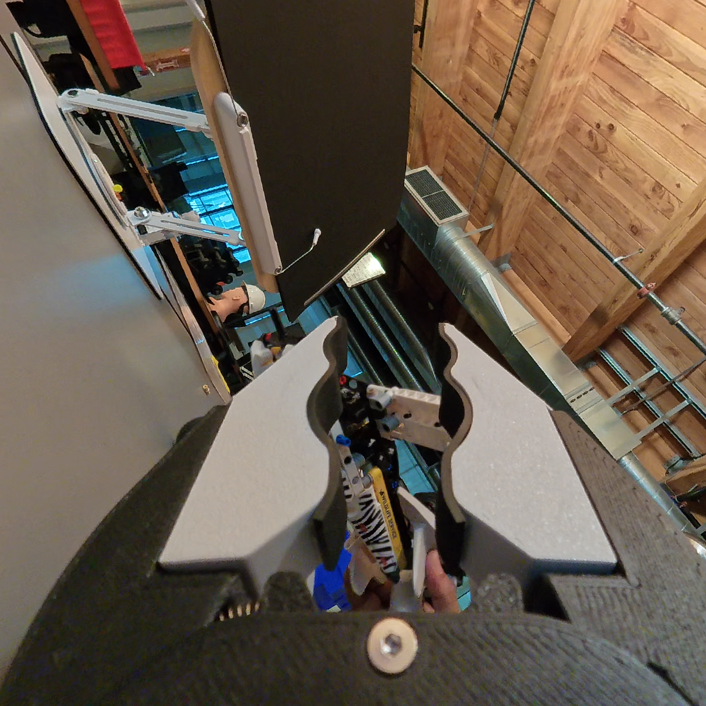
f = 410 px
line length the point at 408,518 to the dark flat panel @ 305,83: 423 millimetres
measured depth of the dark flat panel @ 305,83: 432 millimetres
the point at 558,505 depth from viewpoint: 67 millimetres
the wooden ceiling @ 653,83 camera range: 2263 millimetres
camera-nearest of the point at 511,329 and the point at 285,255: The point at 285,255
